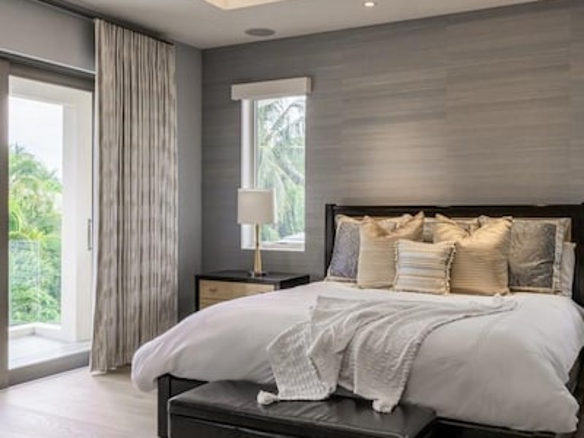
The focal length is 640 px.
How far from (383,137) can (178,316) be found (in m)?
2.33

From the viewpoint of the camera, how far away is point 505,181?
178 inches

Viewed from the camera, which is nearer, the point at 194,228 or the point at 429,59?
the point at 429,59

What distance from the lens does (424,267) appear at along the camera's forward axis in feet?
13.1

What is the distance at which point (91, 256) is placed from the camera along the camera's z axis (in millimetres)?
5013

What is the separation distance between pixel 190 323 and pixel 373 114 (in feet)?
8.16

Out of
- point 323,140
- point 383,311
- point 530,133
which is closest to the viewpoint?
point 383,311

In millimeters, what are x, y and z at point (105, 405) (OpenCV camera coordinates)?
(-1132, 1132, 3920)

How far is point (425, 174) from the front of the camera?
483cm

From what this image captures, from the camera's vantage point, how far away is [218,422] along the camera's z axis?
2.69m

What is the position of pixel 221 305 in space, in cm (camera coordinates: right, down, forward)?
(-38, 47, 345)

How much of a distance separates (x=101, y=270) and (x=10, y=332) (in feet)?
2.37

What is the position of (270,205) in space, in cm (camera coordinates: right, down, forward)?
(-17, -11, 505)

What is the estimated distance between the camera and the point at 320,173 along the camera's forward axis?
5290 millimetres

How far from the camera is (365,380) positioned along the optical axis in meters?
2.72

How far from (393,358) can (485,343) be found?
386mm

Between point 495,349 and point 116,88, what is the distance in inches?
135

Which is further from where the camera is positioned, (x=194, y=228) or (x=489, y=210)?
(x=194, y=228)

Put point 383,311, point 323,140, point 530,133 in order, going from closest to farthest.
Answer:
point 383,311 < point 530,133 < point 323,140

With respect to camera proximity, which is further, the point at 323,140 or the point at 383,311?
the point at 323,140

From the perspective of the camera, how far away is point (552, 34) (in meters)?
4.36

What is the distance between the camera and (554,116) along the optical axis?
4372 millimetres

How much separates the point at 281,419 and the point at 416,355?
0.64m
